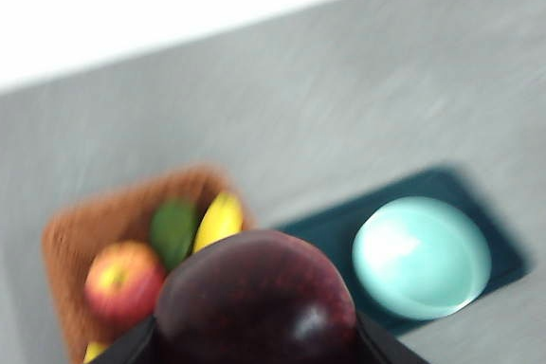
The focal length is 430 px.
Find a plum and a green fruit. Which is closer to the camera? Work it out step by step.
Plum: pixel (254, 351), depth ≈ 9.2 cm
Green fruit: pixel (175, 233), depth ≈ 42.4 cm
Compare the depths: 9.2 < 42.4
Answer: plum
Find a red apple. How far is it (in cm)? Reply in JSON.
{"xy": [123, 280], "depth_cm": 38.7}
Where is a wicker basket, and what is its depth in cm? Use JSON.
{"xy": [71, 250], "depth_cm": 43.0}
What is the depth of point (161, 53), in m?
0.637
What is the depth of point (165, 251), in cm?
42.1
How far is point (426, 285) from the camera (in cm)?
46.3
